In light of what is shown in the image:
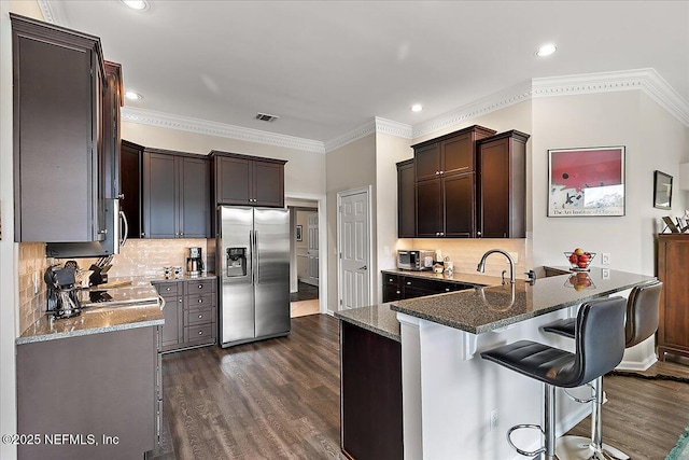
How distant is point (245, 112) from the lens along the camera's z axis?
4578 mm

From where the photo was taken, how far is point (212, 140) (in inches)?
199

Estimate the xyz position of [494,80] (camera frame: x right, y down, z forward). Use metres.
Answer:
(1.61, -1.61, 3.66)

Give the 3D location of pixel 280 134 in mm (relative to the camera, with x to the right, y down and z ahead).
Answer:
(-1039, -1555, 5539)

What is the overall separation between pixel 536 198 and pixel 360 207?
2.41 meters

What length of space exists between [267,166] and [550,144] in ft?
11.4

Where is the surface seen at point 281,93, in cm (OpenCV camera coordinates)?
(-73, -159, 396)

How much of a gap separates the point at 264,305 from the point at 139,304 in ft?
6.82

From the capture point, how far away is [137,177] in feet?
13.8

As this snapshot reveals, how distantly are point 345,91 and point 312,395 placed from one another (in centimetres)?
320

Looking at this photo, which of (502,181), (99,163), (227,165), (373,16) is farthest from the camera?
(227,165)

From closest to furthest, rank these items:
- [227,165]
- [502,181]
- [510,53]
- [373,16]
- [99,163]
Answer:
[99,163]
[373,16]
[510,53]
[502,181]
[227,165]

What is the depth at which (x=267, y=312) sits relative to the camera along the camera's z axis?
458 cm

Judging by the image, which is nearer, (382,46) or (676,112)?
(382,46)

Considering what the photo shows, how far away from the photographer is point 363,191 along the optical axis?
5.14 m

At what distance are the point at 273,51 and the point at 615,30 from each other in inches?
112

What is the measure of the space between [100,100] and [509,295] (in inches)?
104

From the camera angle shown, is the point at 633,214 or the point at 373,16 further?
the point at 633,214

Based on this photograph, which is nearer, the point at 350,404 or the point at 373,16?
the point at 350,404

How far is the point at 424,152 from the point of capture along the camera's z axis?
451 cm

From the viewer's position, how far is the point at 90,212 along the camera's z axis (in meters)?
1.85

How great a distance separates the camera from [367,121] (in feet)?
16.3

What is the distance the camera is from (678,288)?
141 inches
